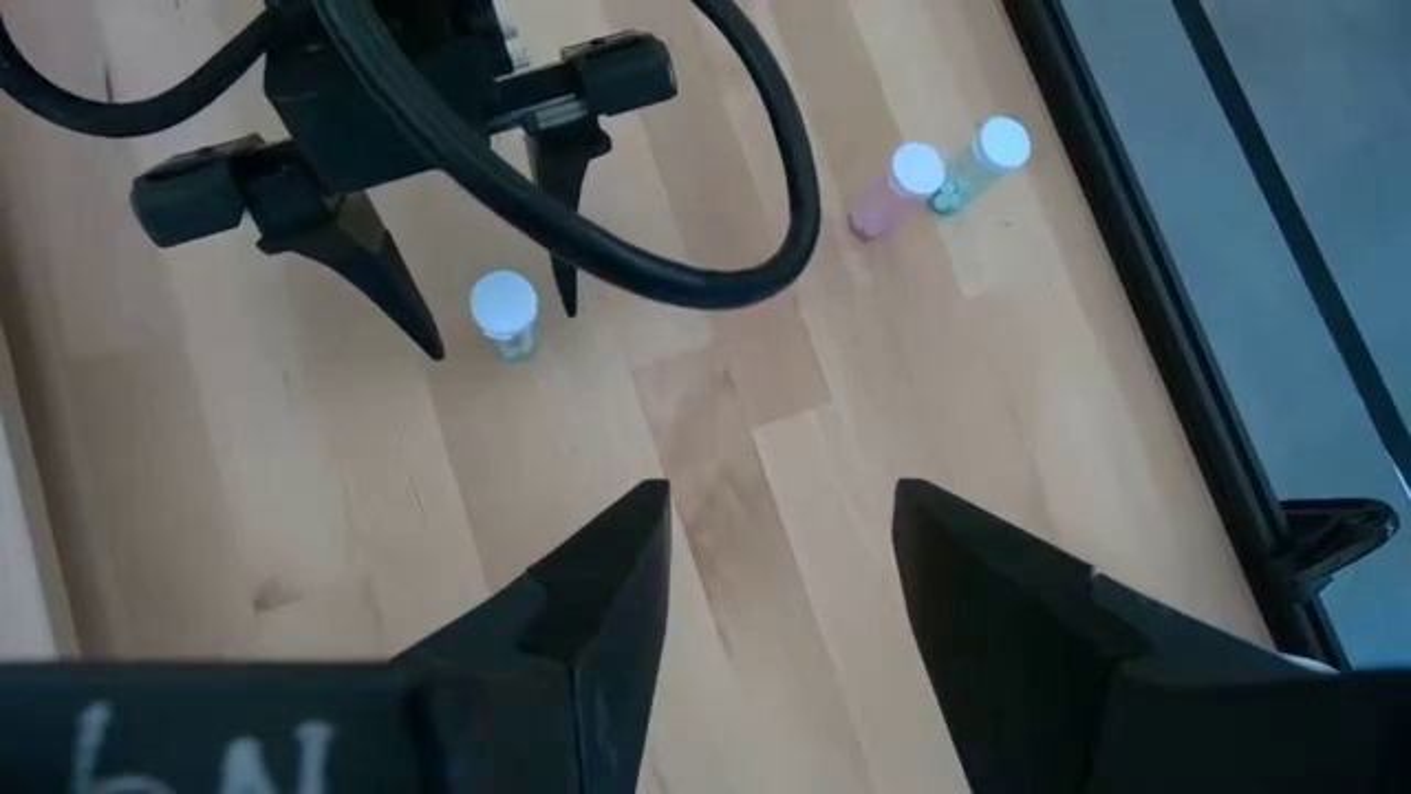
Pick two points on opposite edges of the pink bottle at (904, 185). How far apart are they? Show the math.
Real size ≈ 5.7 cm
Edges: (867, 236), (933, 148)
Size in pixels = √((933 - 867)² + (236 - 148)²) = 110 px
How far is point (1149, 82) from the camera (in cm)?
153.3
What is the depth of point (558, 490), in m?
0.336
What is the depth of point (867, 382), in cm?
37.5
